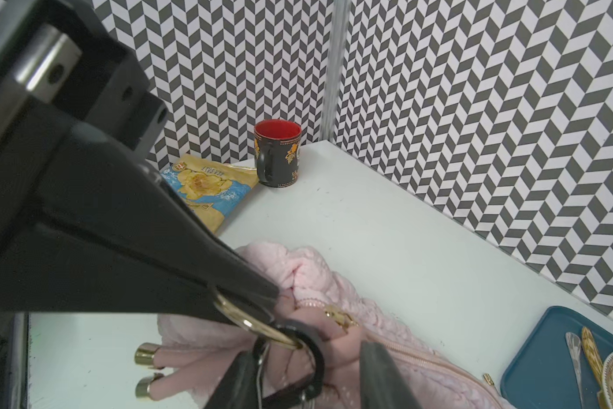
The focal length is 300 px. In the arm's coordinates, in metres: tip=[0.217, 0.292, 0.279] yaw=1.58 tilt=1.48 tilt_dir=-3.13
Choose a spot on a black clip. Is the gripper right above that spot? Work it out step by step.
Black clip: pixel (316, 363)
Spot straight below the gripper: (288, 395)
Offset right in the image: about 0.010 m
Offset up in the image: about 0.008 m
Image right, in the arm's axes = (cos(yaw), sin(yaw)) = (cos(1.58), sin(1.58)) = (-0.009, 1.000)
Image up, in the arm's axes = (-sin(yaw), cos(yaw)) = (-1.000, -0.009)
Move = offset right * image right + offset up * image up = 0.010 * (-0.009, 1.000) + 0.008 * (-1.000, -0.009) = (-0.008, 0.010) m
New position = tip + move = (0.217, 0.292) + (-0.008, 0.010) = (0.209, 0.302) m
Distance to move = sqrt((-0.008)^2 + 0.010^2) = 0.013 m
Lined up (within 0.02 m)? 0.013 < 0.02, so yes
